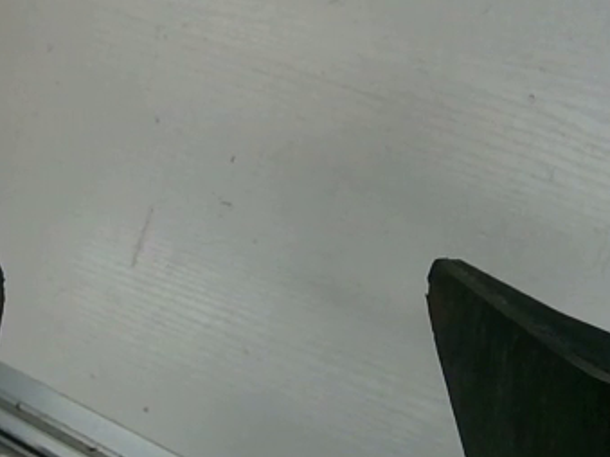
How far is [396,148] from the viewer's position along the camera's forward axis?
0.306 meters

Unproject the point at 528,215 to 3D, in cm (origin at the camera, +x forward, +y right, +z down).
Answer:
(29.2, 8.8, -0.6)

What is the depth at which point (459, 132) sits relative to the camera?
0.300 meters

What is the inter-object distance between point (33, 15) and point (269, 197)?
0.542ft

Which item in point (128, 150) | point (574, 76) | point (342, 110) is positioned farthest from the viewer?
point (128, 150)

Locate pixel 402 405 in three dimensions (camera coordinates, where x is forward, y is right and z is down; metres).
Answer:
(0.303, 0.039, 0.072)

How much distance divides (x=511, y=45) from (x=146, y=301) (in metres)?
0.197

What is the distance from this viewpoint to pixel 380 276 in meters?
0.306

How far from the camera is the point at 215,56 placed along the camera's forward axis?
0.328 m

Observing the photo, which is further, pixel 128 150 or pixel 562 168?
pixel 128 150

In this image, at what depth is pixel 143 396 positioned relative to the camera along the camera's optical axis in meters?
0.332

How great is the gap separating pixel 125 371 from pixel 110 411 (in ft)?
0.067

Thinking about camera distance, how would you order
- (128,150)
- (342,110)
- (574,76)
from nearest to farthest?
(574,76) → (342,110) → (128,150)

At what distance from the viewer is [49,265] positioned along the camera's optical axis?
0.347 m

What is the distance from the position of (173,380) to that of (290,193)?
10.2 centimetres

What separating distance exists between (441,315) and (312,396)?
176mm

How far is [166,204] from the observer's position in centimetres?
33.2

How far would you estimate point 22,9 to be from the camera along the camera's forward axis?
0.357 m

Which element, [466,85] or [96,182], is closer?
[466,85]

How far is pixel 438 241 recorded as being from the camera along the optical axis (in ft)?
0.987

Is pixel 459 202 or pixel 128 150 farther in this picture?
pixel 128 150

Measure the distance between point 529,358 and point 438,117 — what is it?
0.208 m

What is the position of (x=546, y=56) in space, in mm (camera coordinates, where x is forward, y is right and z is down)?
(293, 97, -70)
